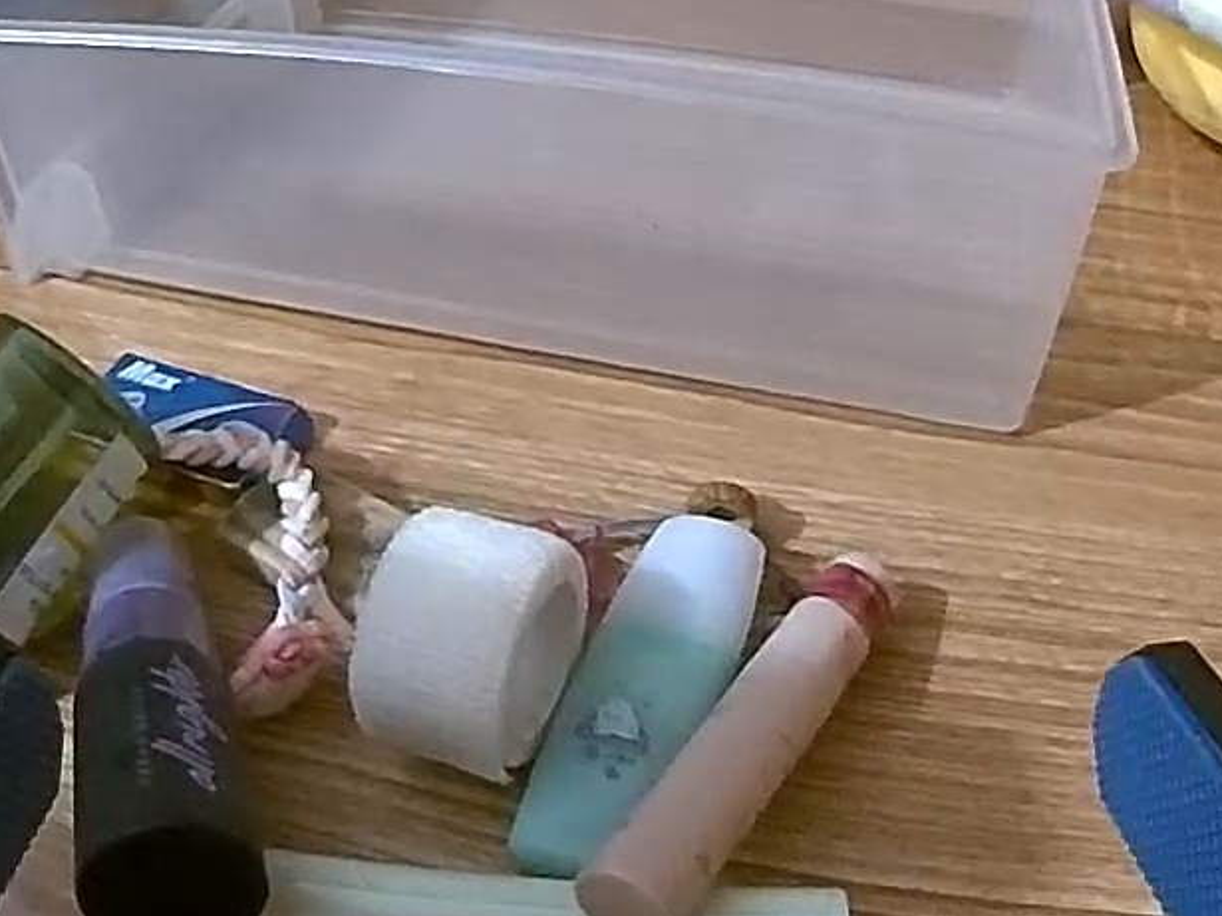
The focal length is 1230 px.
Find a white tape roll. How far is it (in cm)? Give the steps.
Pixel: (467, 632)
Opposite edges: (427, 759), (502, 521)
Apparent span = √((502 − 427)² + (759 − 521)²) = 250 px
True span ≈ 3.9 cm
Distance from the camera = focal length × true span / apparent span = 1230 × 3.9 / 250 = 19.2 cm
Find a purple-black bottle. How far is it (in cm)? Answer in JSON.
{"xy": [159, 762], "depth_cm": 14.9}
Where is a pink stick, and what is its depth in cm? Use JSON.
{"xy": [736, 746], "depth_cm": 17.8}
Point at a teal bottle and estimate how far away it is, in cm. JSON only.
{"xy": [638, 702], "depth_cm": 19.1}
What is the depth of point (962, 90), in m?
0.367
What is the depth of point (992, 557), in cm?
22.7
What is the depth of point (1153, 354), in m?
0.269
